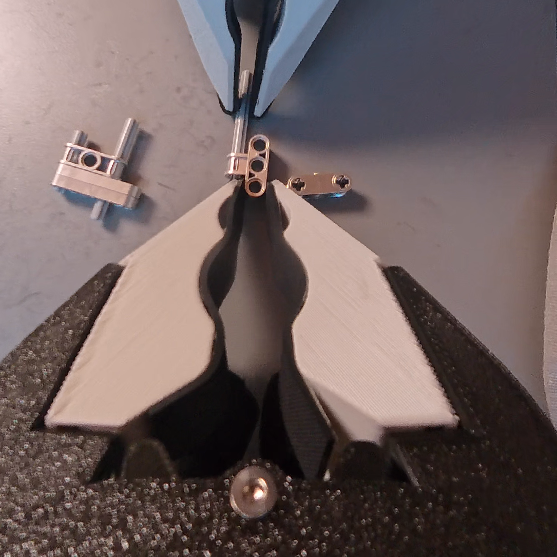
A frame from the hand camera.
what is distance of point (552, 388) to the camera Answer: Around 13.8 centimeters.
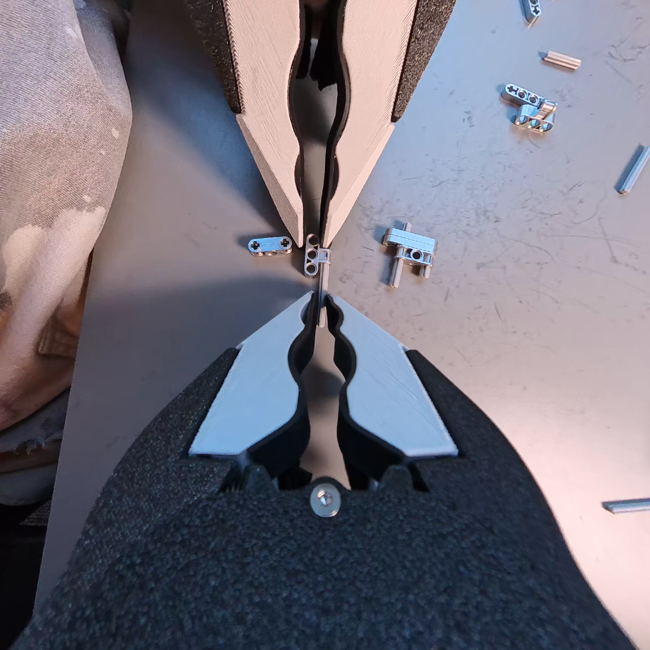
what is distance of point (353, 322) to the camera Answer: Around 11.1 centimeters.
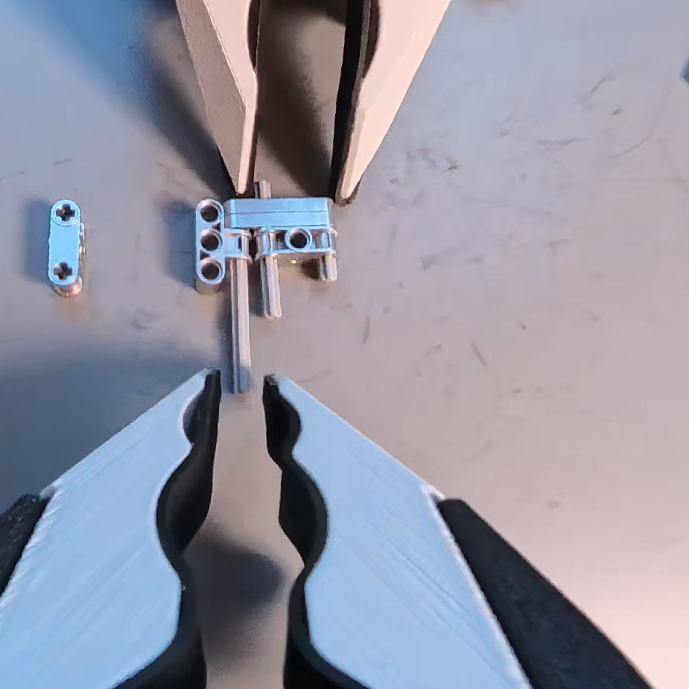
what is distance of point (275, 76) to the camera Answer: Around 19.1 centimeters.
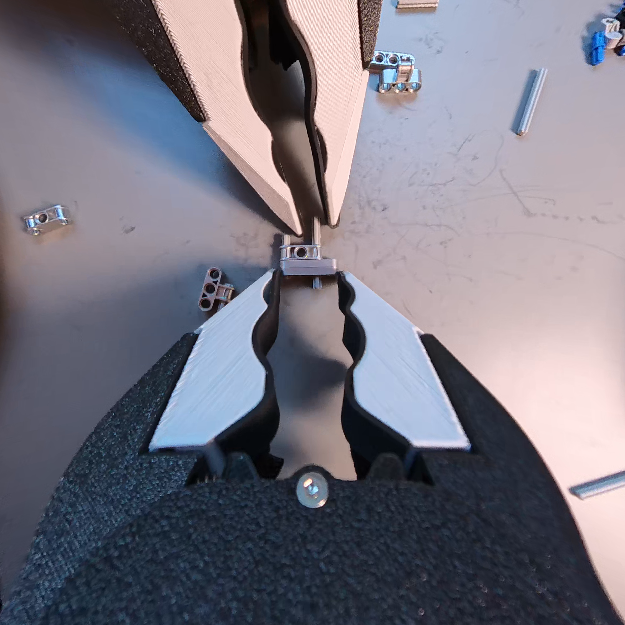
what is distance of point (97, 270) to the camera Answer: Around 15.8 centimeters.
